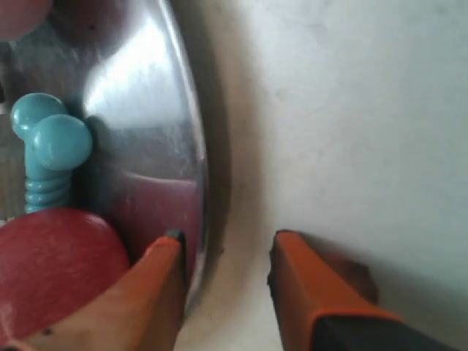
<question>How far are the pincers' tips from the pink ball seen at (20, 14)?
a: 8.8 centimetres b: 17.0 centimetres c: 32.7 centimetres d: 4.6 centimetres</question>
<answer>b</answer>
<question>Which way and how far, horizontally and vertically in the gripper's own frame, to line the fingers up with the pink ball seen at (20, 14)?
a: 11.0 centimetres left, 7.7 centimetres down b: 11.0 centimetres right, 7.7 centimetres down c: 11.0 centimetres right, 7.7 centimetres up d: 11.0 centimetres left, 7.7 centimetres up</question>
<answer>d</answer>
